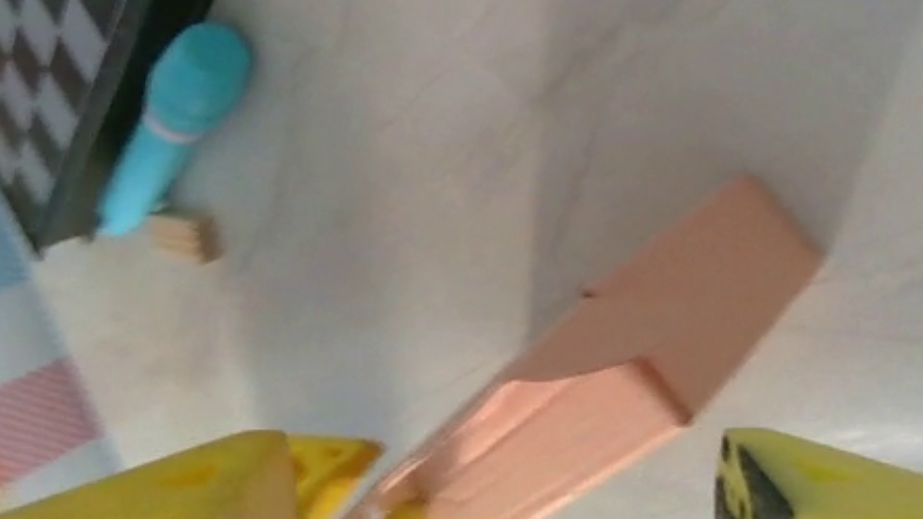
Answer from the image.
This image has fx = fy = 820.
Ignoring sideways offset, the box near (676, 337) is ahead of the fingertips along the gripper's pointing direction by 10.3 cm.
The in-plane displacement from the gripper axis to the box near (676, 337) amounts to 4.7 cm right and 6.2 cm down.
